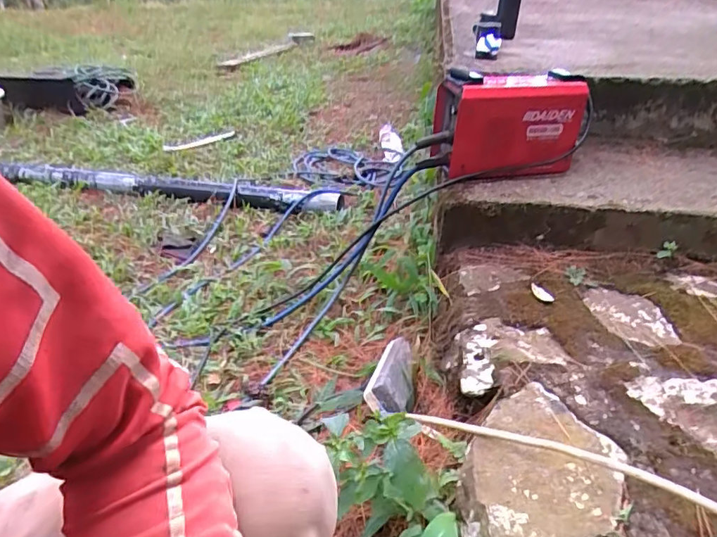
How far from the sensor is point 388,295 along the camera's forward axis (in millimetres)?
1126

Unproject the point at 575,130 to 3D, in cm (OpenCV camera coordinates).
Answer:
(43.5, -27.7, 101.9)

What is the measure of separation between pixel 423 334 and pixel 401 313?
9.5cm

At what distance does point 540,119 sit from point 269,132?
1615 millimetres

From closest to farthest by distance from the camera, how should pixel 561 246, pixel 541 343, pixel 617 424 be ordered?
pixel 617 424, pixel 541 343, pixel 561 246

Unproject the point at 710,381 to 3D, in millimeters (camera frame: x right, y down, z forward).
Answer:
(455, 146, 656)

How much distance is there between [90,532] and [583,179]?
1.03 m

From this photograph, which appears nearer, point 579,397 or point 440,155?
point 579,397

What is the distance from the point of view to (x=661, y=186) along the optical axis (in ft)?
3.34

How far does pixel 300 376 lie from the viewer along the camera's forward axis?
975mm

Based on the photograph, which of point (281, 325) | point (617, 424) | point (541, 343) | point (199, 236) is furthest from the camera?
point (199, 236)

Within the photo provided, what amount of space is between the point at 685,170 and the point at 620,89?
0.803 feet

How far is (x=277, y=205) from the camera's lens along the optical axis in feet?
5.35

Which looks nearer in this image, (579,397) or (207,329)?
(579,397)

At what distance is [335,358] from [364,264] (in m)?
0.31

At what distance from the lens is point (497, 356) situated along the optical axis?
0.72 m

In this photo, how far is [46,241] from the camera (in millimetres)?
207

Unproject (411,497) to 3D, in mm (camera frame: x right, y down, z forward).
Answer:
(54, 233, 514)

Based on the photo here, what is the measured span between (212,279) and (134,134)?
66.68 inches

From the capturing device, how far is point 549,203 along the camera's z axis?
37.04 inches

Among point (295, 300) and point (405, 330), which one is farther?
point (295, 300)

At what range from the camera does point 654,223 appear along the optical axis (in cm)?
91.8

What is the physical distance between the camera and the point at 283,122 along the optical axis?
8.265 ft
